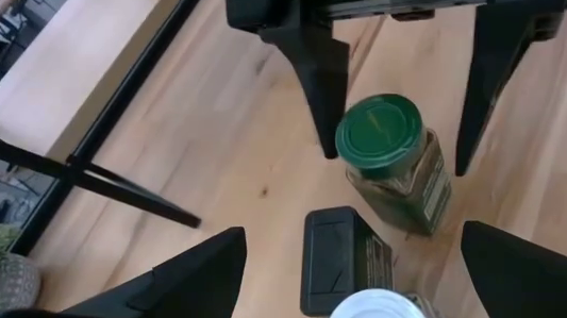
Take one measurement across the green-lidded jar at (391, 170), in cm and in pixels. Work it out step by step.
Actual size ≈ 5.1 cm
Edges: (359, 193), (436, 139)
Size in pixels = √((436 − 359)² + (193 − 139)²) = 94 px
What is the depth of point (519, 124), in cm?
25.3
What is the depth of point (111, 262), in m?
0.38
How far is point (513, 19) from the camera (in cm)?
12.8
